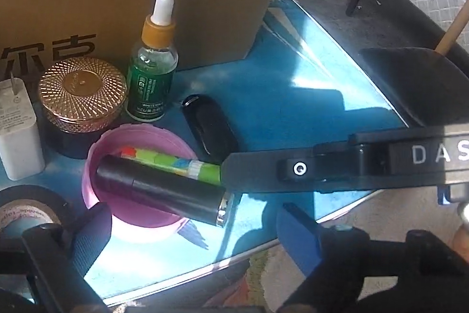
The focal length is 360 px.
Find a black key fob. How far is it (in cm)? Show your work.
Pixel: (208, 129)
Edge pixels: (193, 136), (227, 117)
Span in the image = √((227 - 193)² + (136 - 117)²) = 39 px
Physical span ≈ 3.1 cm
Distance = focal length × physical span / span in the image = 360 × 3.1 / 39 = 28.6 cm
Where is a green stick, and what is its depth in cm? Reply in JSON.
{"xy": [172, 165], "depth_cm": 21.6}
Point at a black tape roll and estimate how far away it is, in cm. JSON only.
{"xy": [19, 211], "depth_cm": 19.6}
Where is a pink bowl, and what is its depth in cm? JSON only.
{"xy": [139, 220], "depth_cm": 19.9}
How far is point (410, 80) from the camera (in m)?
0.552
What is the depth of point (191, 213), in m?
0.197
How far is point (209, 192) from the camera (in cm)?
19.7
